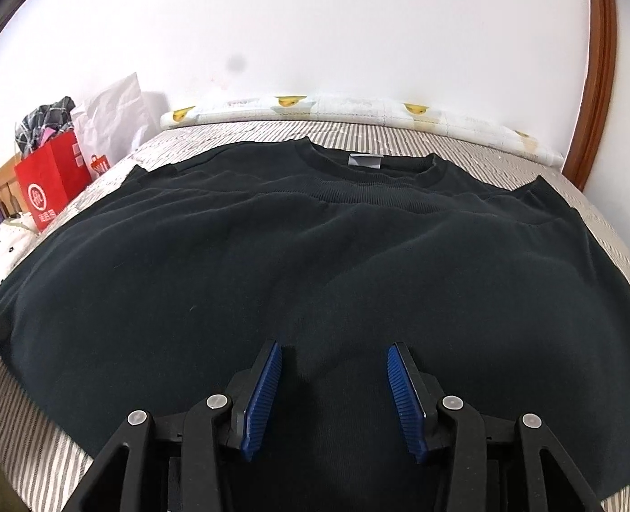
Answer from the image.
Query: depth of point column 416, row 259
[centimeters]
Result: 14.5 centimeters
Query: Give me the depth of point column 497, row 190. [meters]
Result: 0.259 meters
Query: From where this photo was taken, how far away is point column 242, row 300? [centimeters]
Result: 13.3 centimeters
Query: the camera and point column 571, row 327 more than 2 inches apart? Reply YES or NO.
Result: YES
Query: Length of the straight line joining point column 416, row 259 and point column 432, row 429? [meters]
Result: 0.097 meters
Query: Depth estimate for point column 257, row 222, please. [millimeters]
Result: 169 millimeters
